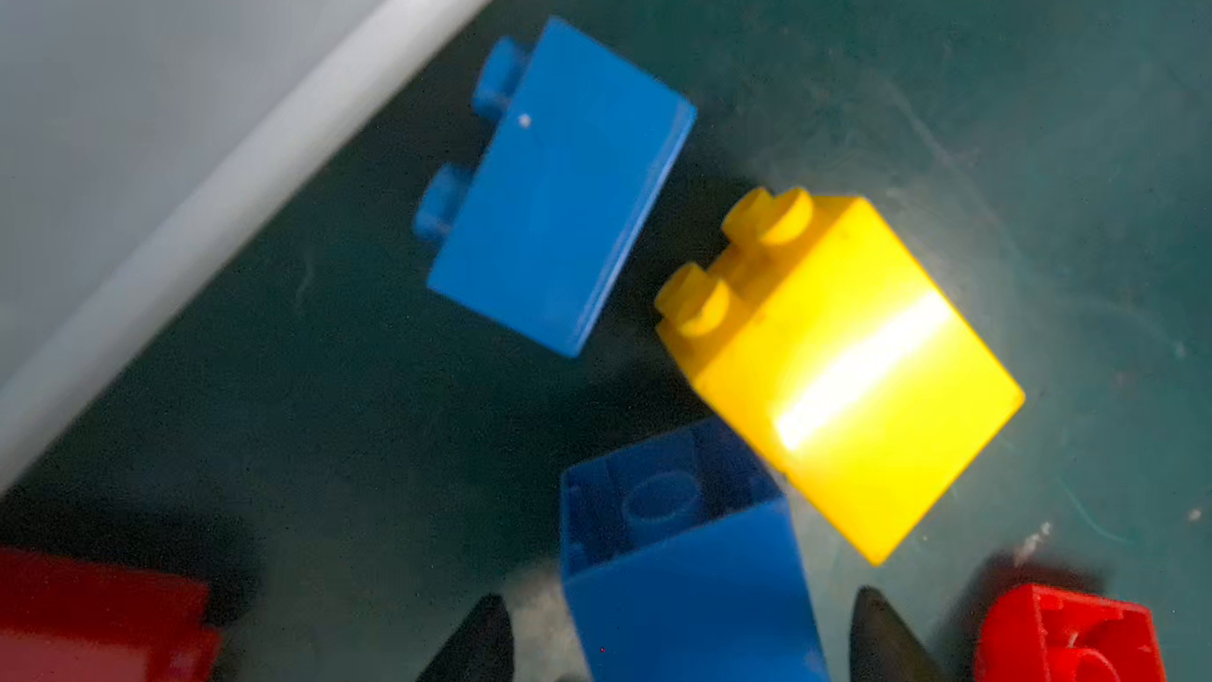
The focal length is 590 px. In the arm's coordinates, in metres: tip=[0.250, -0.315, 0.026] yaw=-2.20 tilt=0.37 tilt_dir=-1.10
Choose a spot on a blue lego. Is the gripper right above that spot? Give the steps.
Blue lego: pixel (756, 676)
Spot straight below the gripper: (673, 608)
Error right in the picture ≈ 0.010 m
Error up in the picture ≈ -0.002 m
Picture right, in the arm's axes = (cos(yaw), sin(yaw)) = (cos(-2.20), sin(-2.20)) = (-0.589, -0.808)
Picture up, in the arm's axes = (-sin(yaw), cos(yaw)) = (0.808, -0.589)
Move = error right × picture right + error up × picture up = 0.010 × (-0.589, -0.808) + (-0.002) × (0.808, -0.589) = (-0.008, -0.007) m
New position = tip + move = (0.250, -0.315) + (-0.008, -0.007) = (0.242, -0.322) m
Distance to move = √((-0.008)² + (-0.007)²) = 0.011 m
Lined up (within 0.02 m)? 0.011 < 0.02, so yes
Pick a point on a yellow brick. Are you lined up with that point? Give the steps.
Yellow brick: pixel (815, 336)
Spot straight below the gripper: (673, 608)
Error right in the picture ≈ 0.017 m
Error up in the picture ≈ 0.042 m
Picture right, in the arm's axes = (cos(yaw), sin(yaw)) = (cos(-2.20), sin(-2.20)) = (-0.589, -0.808)
Picture up, in the arm's axes = (-sin(yaw), cos(yaw)) = (0.808, -0.589)
Move = error right × picture right + error up × picture up = 0.017 × (-0.589, -0.808) + 0.042 × (0.808, -0.589) = (0.024, -0.038) m
New position = tip + move = (0.250, -0.315) + (0.024, -0.038) = (0.274, -0.353) m
Distance to move = √(0.024² + (-0.038)²) = 0.045 m
Lined up (within 0.02 m)? 0.045 ≥ 0.02, so no
